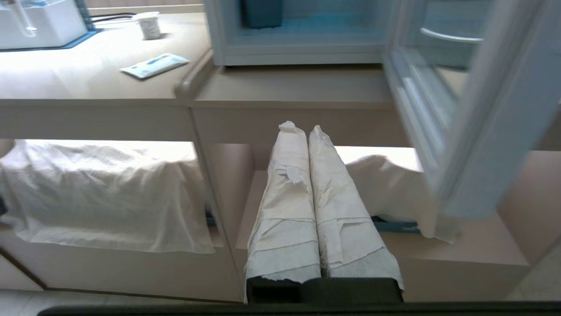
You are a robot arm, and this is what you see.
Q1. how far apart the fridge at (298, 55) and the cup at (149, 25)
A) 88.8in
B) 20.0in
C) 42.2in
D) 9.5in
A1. B

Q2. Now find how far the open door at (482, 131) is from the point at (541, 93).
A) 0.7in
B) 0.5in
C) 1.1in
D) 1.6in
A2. D

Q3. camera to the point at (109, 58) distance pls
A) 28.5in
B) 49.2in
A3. A

